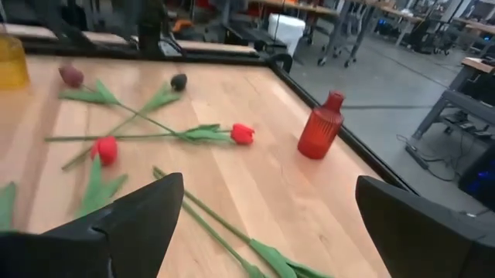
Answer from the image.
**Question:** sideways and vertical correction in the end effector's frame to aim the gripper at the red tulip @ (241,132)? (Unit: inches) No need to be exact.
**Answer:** 1 in left, then 4 in down

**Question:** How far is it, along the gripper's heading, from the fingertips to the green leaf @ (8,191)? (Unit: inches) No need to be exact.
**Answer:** ~6 in

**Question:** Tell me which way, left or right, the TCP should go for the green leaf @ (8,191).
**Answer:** Left

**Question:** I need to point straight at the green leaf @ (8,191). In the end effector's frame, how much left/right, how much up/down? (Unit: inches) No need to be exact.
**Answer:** 12 in left, then 4 in down

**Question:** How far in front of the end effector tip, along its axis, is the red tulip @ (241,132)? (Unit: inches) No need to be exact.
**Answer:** ~13 in

